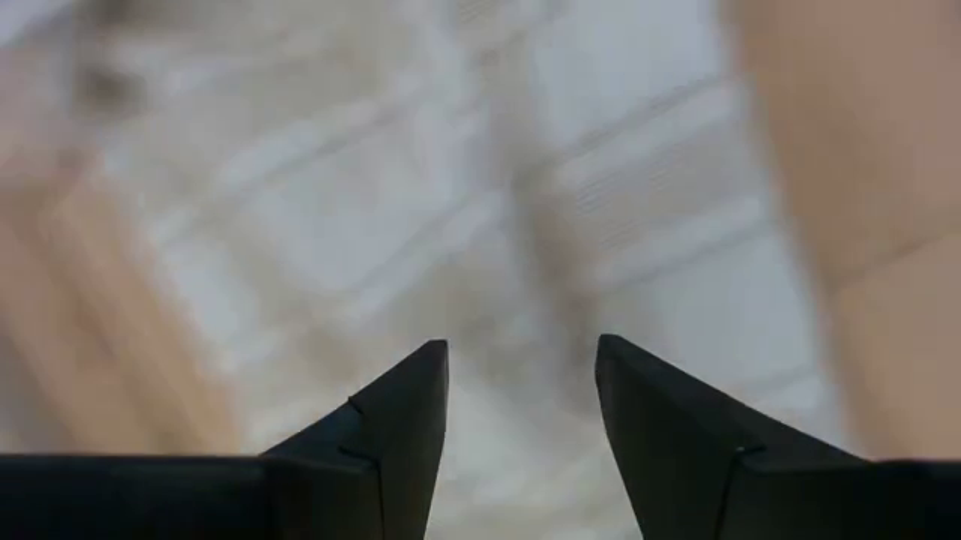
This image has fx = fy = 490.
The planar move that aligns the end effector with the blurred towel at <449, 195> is 0.022 metres to the left and 0.026 metres up.
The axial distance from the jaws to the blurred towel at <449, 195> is 0.060 metres.
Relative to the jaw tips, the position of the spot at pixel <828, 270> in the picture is higher.
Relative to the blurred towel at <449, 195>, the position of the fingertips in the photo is lower.
